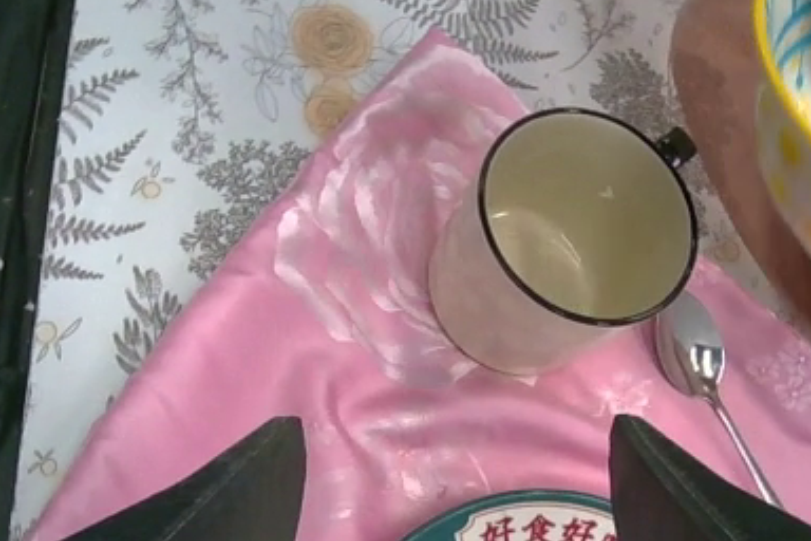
[request] Which direction, left or right, do you sweep the black-rimmed cup to get it farther from the gripper, as the camera sees it?
[reply] right
[request] To centre the black-rimmed cup, which direction would be counterproductive to pan, left or right?
[reply] left
